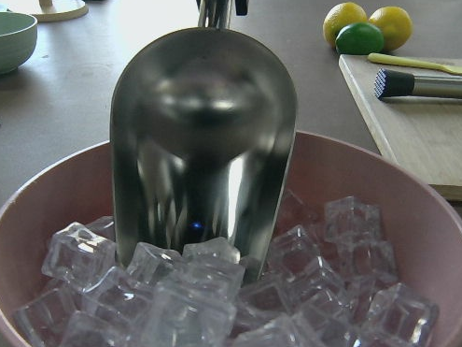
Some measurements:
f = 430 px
Query: How much is the width of the scoop at column 203, row 114? (Unit: cm) Round it. Reply in plain English.
Result: Side to side, the width of the scoop at column 203, row 114 is about 9 centimeters.
Query: Need depth of the scoop at column 203, row 114 from the camera. (Unit: cm) Round it. Reply in plain English.
Result: From the lens, the scoop at column 203, row 114 is about 21 centimeters away.
